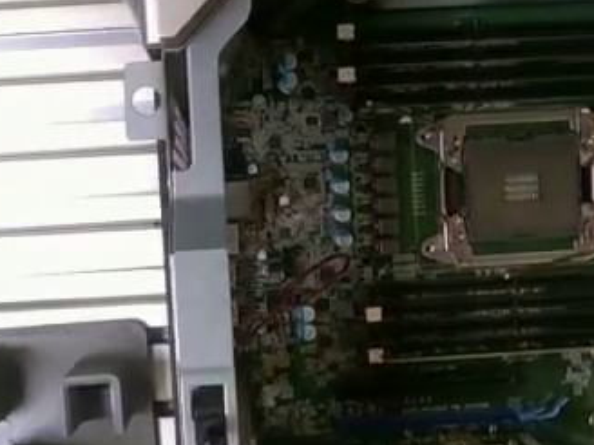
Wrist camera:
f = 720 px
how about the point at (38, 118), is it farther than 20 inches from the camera no
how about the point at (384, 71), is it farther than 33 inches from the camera no
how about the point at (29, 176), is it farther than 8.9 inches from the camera yes
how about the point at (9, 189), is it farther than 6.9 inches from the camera yes
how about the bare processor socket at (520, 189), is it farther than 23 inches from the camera no
